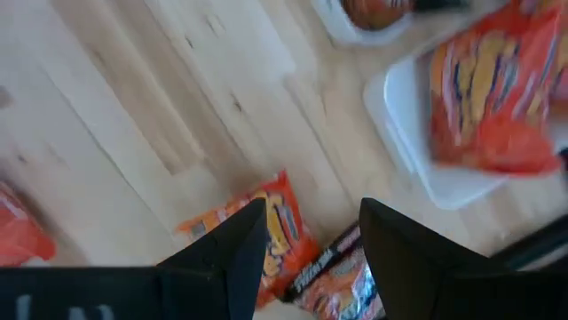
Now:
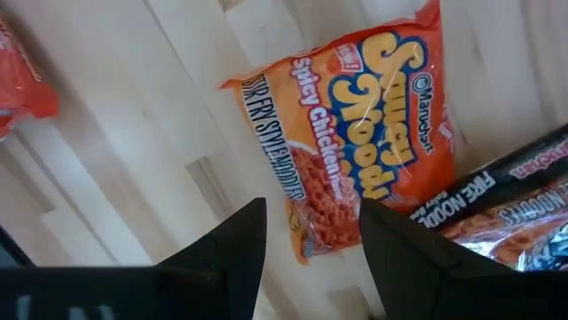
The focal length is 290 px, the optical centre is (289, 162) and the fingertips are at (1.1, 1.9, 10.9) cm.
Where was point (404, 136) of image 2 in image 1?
[283, 237]
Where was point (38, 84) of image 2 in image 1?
[41, 235]
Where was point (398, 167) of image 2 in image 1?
[282, 254]
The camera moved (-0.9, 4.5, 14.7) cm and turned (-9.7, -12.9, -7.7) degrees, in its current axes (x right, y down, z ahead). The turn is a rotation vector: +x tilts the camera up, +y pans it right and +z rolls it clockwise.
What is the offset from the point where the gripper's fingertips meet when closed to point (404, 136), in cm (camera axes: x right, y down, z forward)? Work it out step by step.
Same point in image 1: (283, 237)
Lens distortion: small
With the camera's turn undone = (283, 237) rotated by (9.7, 12.9, 7.7) degrees = (342, 190)
Shift in x = 342 - 404 = -62 px
Pixels from centre = 342 - 289 = 53 px
Depth = (focal length · move right - pixels from centre · move ahead) / shift = (290 · (-0.9) - 53 · 14.7) / (-62) = (-261 - 779.1) / (-62) = -1040.1 / (-62) = 16.8 cm
Right of the camera = (x - centre x) · depth / focal length = (404 - 289) · 16.8 / 290 = 6.7 cm
Down from the camera = (y - centre y) · depth / focal length = (136 - 162) · 16.8 / 290 = -1.5 cm
Offset = (right, down, depth) - fingertips = (6.7, -1.5, 16.8) - (1.1, 1.9, 10.9) = (5.6, -3.4, 5.9) cm
Is that point where the fingertips would close? no
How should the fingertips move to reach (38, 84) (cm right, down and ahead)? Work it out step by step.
Same point in image 1: (41, 235)
Lens distortion: small
With the camera's turn undone = (41, 235) rotated by (9.7, 12.9, 7.7) degrees = (137, 153)
Shift in x = 137 - 38 = 99 px
Pixels from centre = 137 - 289 = -152 px
Depth = (focal length · move right - pixels from centre · move ahead) / shift = (290 · (-0.9) - (-152) · 14.7) / 99 = (-261 - (-2234.4)) / 99 = 1973.4 / 99 = 19.9 cm
Right of the camera ≈ -17.5 cm
Down from the camera ≈ -5.4 cm
Offset = (right, down, depth) - fingertips = (-17.5, -5.4, 19.9) - (1.1, 1.9, 10.9) = (-18.6, -7.3, 9.0) cm
Is that point where the fingertips would close? no
